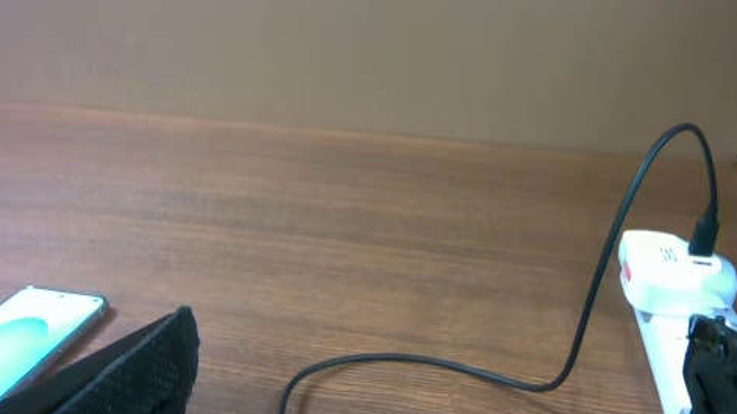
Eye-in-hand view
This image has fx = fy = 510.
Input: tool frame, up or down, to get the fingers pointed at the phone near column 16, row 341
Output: down
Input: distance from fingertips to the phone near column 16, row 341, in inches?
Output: 13.9 in
